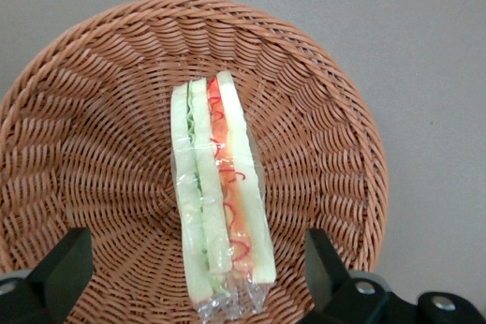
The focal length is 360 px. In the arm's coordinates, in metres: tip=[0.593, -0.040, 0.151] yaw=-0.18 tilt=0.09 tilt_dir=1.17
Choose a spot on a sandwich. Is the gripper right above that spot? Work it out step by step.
Sandwich: pixel (217, 188)
Going straight down, the gripper lands at: (205, 204)
Offset right in the image ≈ 0.007 m
Offset up in the image ≈ 0.007 m
Image right, in the arm's axes = (cos(yaw), sin(yaw)) = (cos(-0.18), sin(-0.18)) = (0.984, -0.179)
Image up, in the arm's axes = (-sin(yaw), cos(yaw)) = (0.179, 0.984)
Move = offset right × image right + offset up × image up = 0.007 × (0.984, -0.179) + 0.007 × (0.179, 0.984) = (0.008, 0.006) m
New position = tip + move = (0.593, -0.040) + (0.008, 0.006) = (0.601, -0.034) m
Length of the move = √(0.008² + 0.006²) = 0.010 m
Lined up (within 0.02 m)? 0.010 < 0.02, so yes
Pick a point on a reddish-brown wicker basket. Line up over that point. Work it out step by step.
Reddish-brown wicker basket: pixel (67, 133)
Going straight down, the gripper lands at: (205, 204)
Offset right in the image ≈ -0.115 m
Offset up in the image ≈ 0.031 m
Image right, in the arm's axes = (cos(yaw), sin(yaw)) = (cos(-0.18), sin(-0.18)) = (0.984, -0.179)
Image up, in the arm's axes = (-sin(yaw), cos(yaw)) = (0.179, 0.984)
Move = offset right × image right + offset up × image up = -0.115 × (0.984, -0.179) + 0.031 × (0.179, 0.984) = (-0.108, 0.051) m
New position = tip + move = (0.593, -0.040) + (-0.108, 0.051) = (0.485, 0.011) m
Length of the move = √((-0.108)² + 0.051²) = 0.119 m
Lined up to begin with (within 0.02 m)? 0.119 ≥ 0.02, so no
